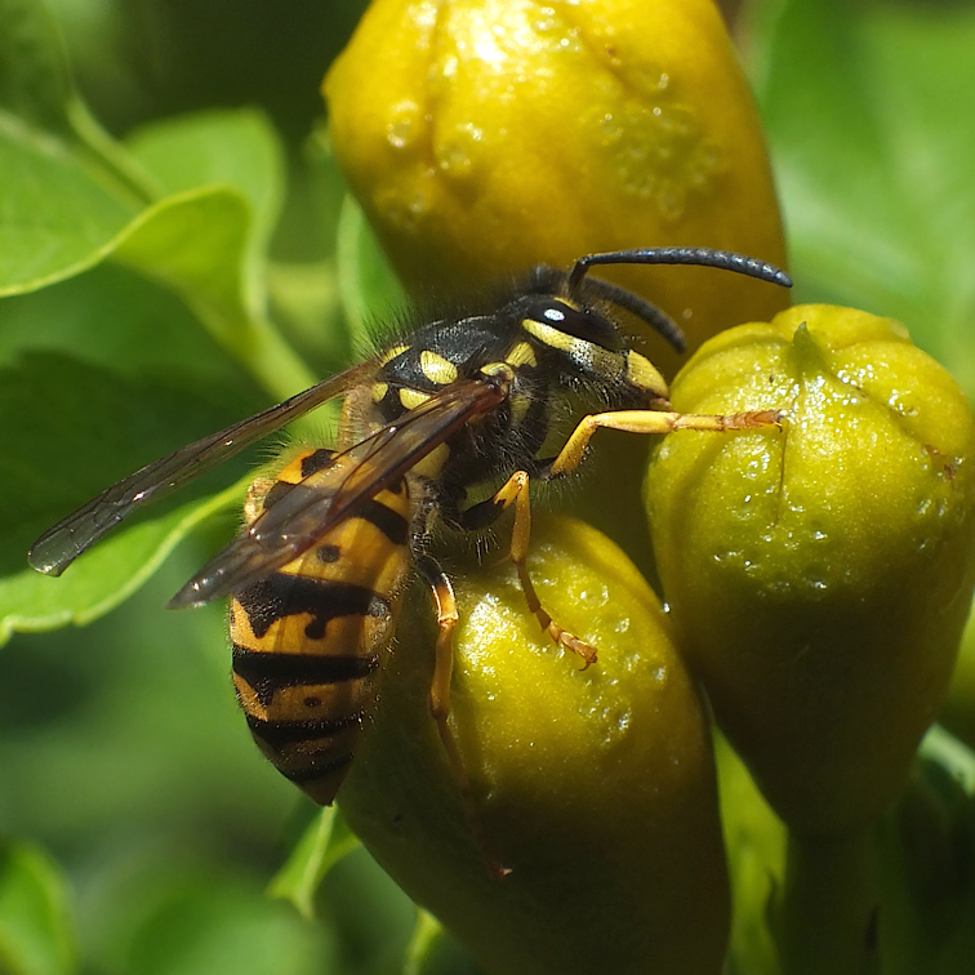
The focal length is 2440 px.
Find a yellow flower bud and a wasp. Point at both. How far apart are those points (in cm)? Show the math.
Yellow flower bud: pixel (823, 553), depth ≈ 4.4 cm
Wasp: pixel (410, 495), depth ≈ 5.1 cm
Offset in the image plane ≈ 0.8 cm
Depth offset = 5.1 - 4.4 = 0.7 cm
Total distance = √(offset in the image plane² + depth offset²) = √(0.8² + 0.7²) = 1.1 cm
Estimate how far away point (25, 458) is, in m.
0.057
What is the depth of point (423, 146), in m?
0.049
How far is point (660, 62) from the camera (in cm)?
4.9
